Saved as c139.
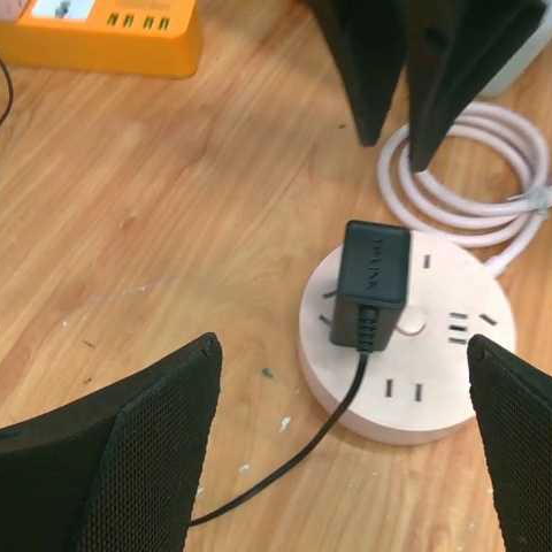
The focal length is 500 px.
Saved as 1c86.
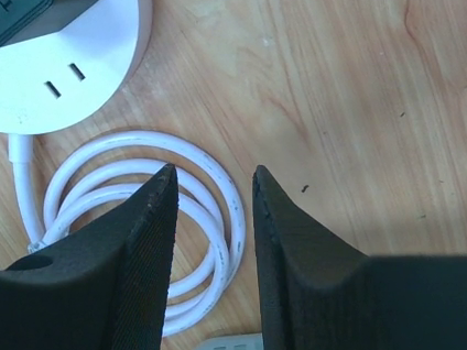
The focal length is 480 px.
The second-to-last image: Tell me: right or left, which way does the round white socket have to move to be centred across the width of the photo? left
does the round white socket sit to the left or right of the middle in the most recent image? left
